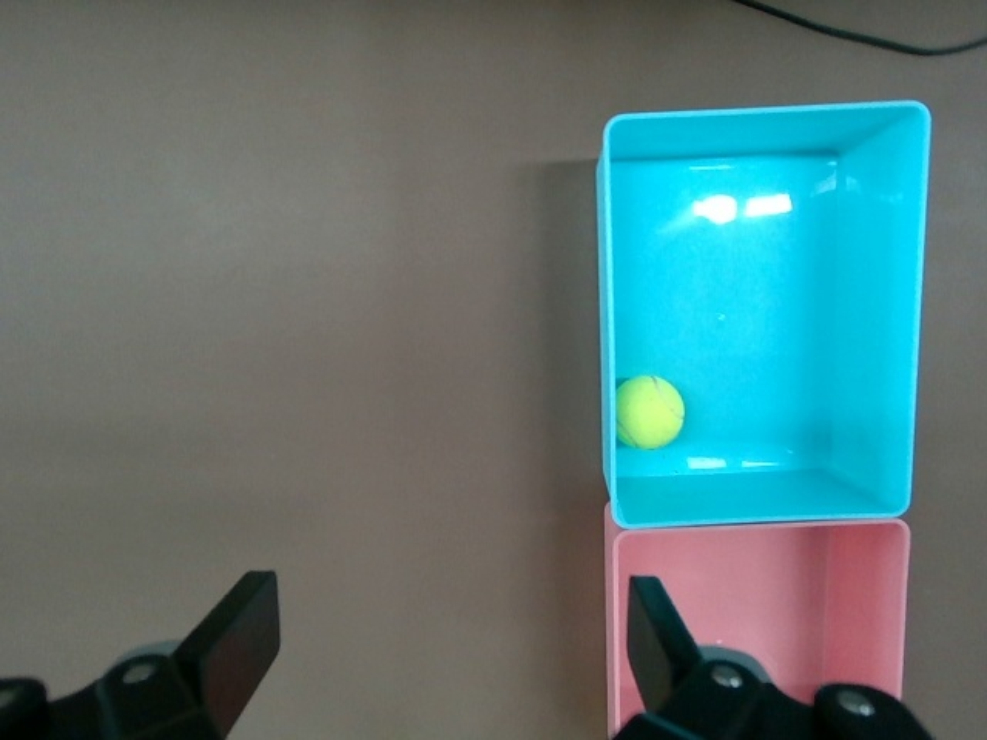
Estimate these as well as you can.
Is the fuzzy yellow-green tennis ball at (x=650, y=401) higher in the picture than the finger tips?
Yes.

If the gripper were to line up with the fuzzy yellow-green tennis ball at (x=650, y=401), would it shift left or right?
Right, as far as I can tell.

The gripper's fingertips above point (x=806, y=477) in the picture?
No.

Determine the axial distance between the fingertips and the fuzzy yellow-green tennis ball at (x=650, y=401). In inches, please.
13.3 inches ahead.

